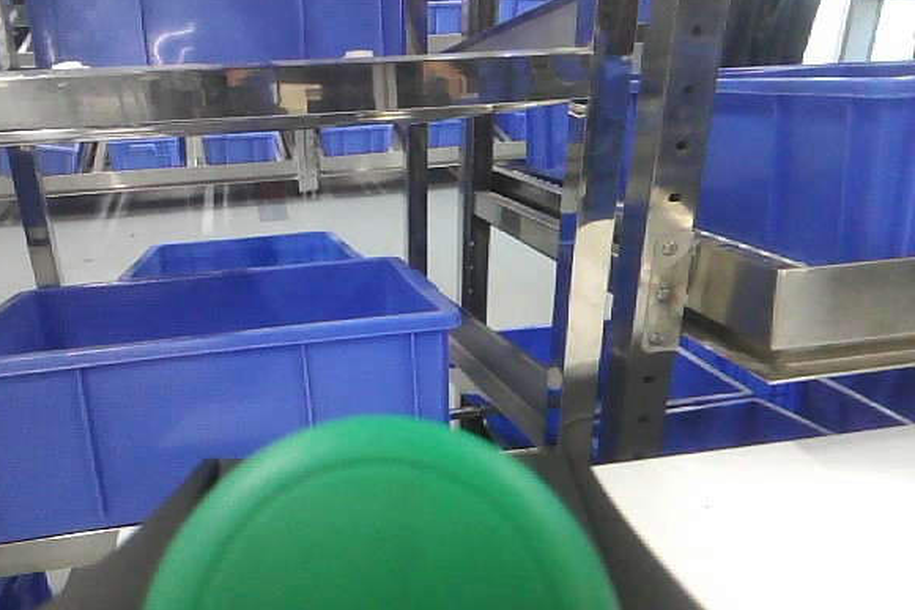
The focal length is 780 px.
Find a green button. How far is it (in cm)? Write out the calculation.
Position in the image: (380, 598)
Edge pixels: (158, 569), (603, 569)
Apparent size = 603 - 158 = 445 px
Physical size: about 4.4 cm
Distance from the camera = focal length * physical size / apparent size = 780 * 4.4 / 445 = 7.7 cm
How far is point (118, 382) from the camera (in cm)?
67.1
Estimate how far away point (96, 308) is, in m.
0.97
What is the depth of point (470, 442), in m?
0.08
